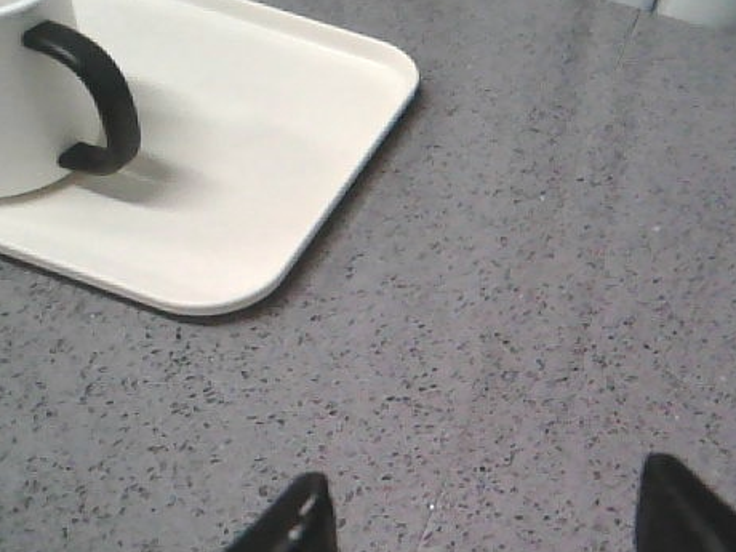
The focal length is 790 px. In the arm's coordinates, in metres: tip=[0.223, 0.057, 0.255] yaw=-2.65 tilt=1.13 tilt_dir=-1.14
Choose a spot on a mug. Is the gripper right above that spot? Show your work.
Mug: pixel (45, 82)
Spot straight below the gripper: below the picture
Offset right in the picture ≈ -0.163 m
Offset up in the picture ≈ 0.220 m
Picture right, in the arm's axes = (cos(yaw), sin(yaw)) = (cos(-2.65), sin(-2.65)) = (-0.882, -0.472)
Picture up, in the arm's axes = (-sin(yaw), cos(yaw)) = (0.472, -0.882)
Move = offset right × picture right + offset up × picture up = -0.163 × (-0.882, -0.472) + 0.220 × (0.472, -0.882) = (0.248, -0.117) m
Target = tip + move = (0.223, 0.057) + (0.248, -0.117) = (0.471, -0.060) m
Length of the move = √(0.248² + (-0.117)²) = 0.274 m
Lined up (within 0.02 m)? 0.274 ≥ 0.02, so no
